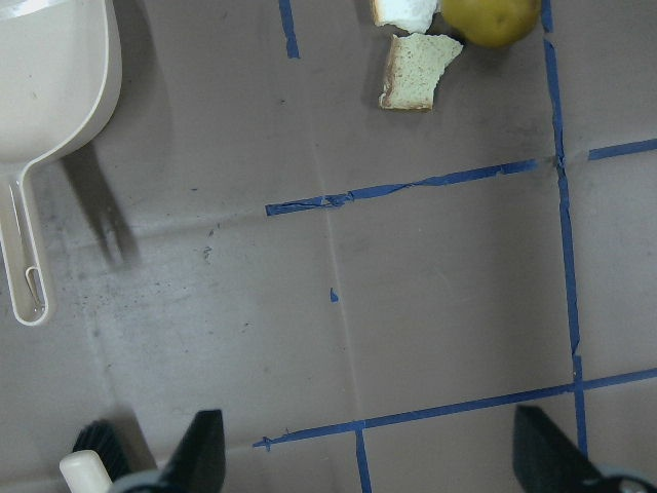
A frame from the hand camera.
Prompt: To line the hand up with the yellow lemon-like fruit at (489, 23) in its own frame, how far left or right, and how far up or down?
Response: Right: 119 millimetres; up: 216 millimetres

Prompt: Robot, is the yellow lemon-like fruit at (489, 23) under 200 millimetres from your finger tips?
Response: No

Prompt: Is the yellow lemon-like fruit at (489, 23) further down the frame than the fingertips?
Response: No

